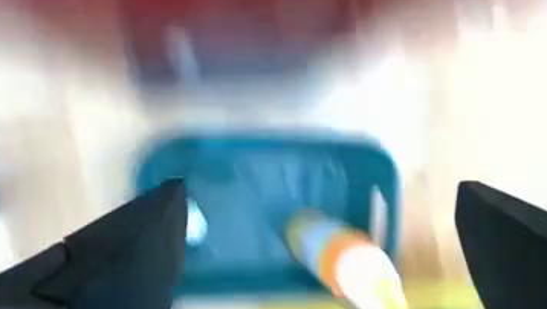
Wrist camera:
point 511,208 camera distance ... 9 centimeters
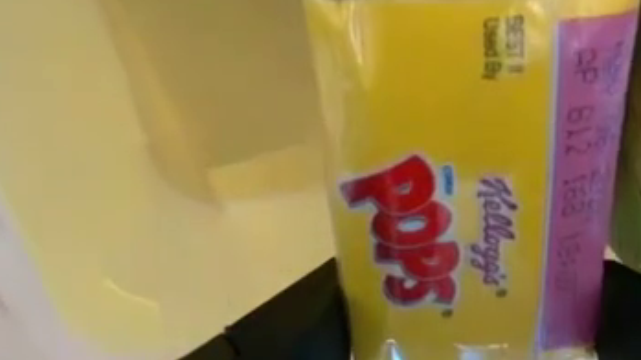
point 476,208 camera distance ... 8 centimeters
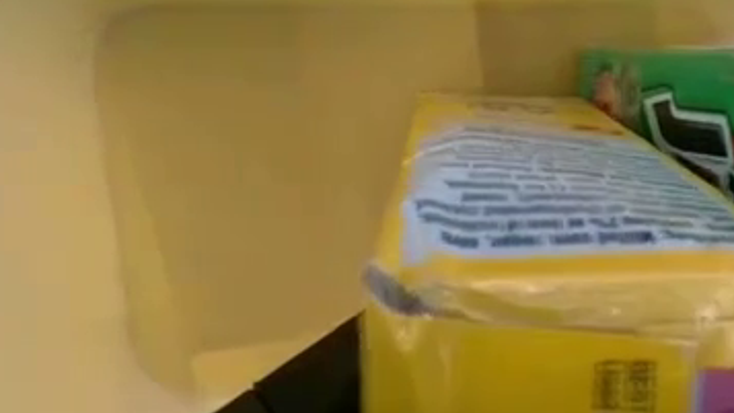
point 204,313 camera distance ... 19 centimeters
